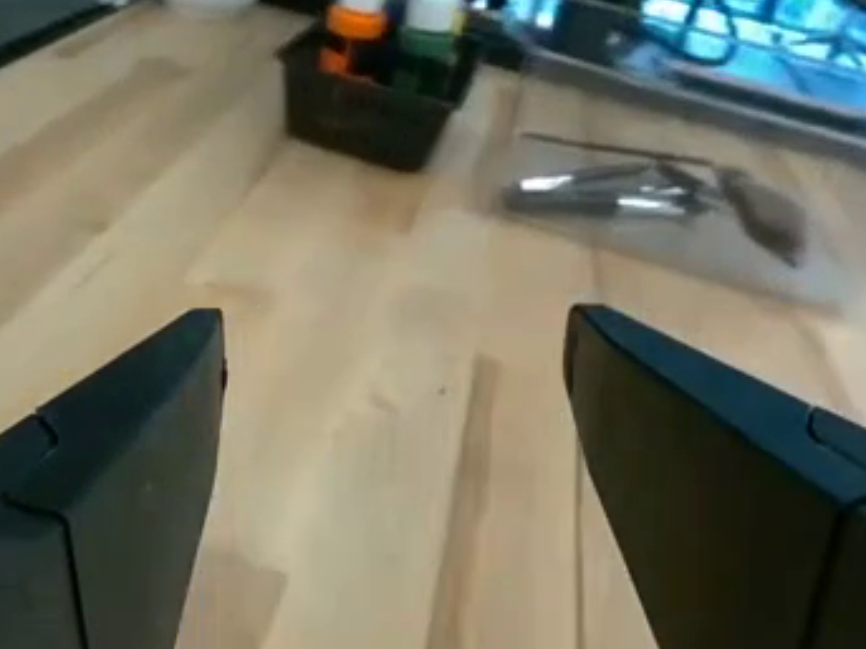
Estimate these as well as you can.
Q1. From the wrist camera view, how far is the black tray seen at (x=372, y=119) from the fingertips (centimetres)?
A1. 37.4 centimetres

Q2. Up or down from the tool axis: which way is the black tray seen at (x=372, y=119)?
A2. down

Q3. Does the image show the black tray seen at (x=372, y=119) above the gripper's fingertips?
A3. yes

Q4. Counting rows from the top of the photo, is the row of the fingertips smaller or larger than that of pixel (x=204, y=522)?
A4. smaller

